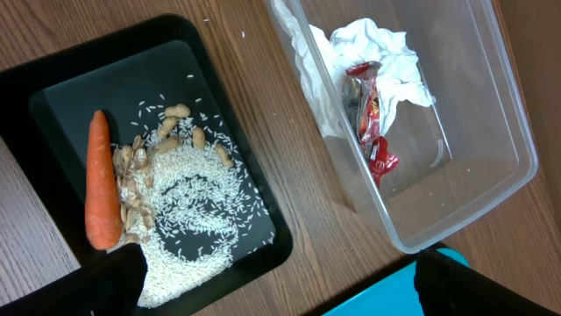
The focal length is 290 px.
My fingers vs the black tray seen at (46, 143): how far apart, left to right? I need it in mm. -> 229 mm left
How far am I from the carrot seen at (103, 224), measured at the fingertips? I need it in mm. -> 243 mm
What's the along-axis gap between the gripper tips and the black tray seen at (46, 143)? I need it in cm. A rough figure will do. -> 18 cm
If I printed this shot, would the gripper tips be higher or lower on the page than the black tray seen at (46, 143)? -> lower
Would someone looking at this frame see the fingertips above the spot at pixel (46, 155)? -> no
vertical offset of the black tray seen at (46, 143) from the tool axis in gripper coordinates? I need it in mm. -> 35 mm down
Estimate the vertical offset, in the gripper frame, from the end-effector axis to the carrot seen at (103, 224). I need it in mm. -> 101 mm down
